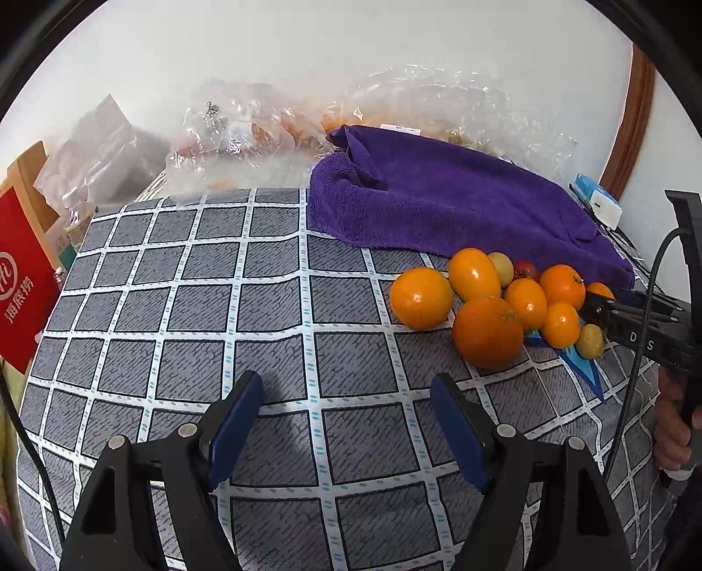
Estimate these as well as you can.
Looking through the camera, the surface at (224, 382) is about 11.4 centimetres away.
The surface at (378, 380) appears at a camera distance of 12.2 centimetres.
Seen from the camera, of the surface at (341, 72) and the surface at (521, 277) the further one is the surface at (341, 72).
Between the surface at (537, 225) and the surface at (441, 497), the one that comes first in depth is the surface at (441, 497).
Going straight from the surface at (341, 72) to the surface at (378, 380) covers 46.3 centimetres.
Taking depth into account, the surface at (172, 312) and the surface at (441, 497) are 16.6 centimetres apart.
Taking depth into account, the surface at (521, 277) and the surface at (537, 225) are 14.2 centimetres apart.
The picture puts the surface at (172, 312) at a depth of 13.3 centimetres.
